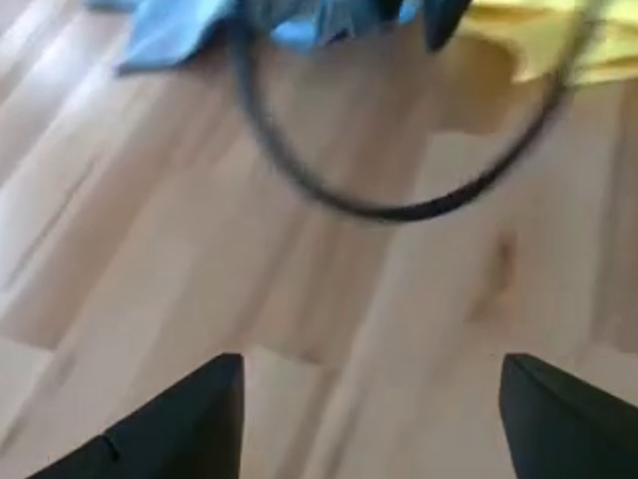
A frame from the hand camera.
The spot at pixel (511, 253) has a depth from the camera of 0.293 meters.
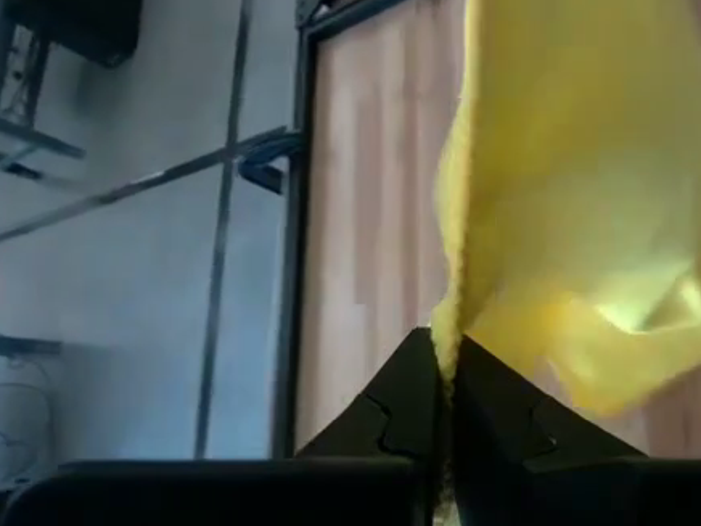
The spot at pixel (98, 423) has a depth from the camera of 2.508 meters.
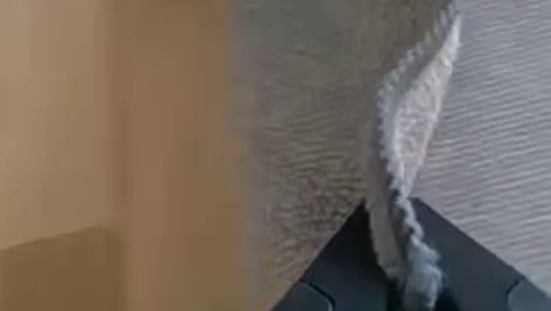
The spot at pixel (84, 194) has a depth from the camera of 0.191 meters.
